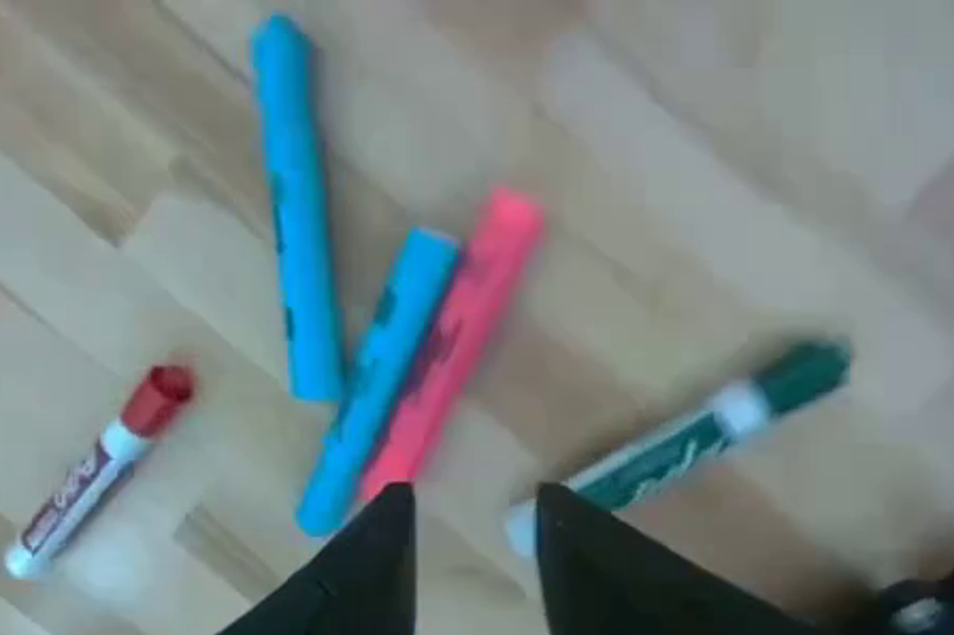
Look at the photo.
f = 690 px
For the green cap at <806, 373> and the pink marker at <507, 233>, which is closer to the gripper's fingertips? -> pink marker
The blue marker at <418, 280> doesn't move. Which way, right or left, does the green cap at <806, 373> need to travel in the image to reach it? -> left
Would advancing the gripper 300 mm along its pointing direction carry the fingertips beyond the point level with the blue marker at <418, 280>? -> Yes
